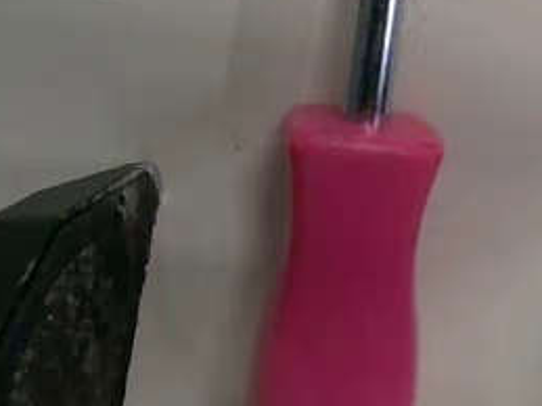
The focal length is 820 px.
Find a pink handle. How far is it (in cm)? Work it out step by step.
Pixel: (340, 344)
Endpoints: (262, 354), (412, 370)
Apparent size = sqrt((412 - 262)^2 + (370 - 354)^2) = 151 px
Physical size: about 1.9 cm
Depth = focal length * physical size / apparent size = 820 * 1.9 / 151 = 10.3 cm
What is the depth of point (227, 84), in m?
0.100
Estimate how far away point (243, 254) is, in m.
0.105
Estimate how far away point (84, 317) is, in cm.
7.6
